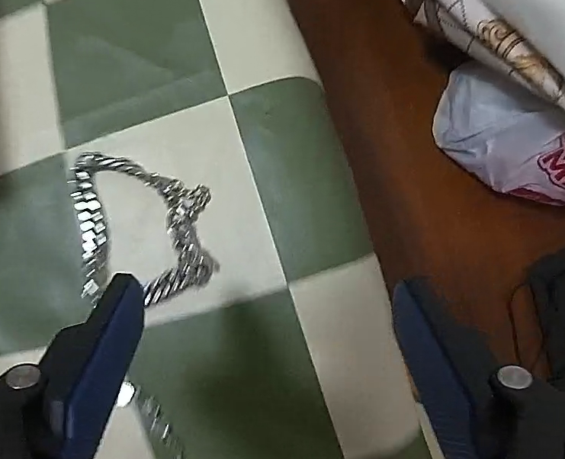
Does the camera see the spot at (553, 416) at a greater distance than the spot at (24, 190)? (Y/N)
N.
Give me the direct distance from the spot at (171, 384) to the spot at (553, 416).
Approx. 15.1 cm.
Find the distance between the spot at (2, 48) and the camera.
Approx. 19.3 cm.
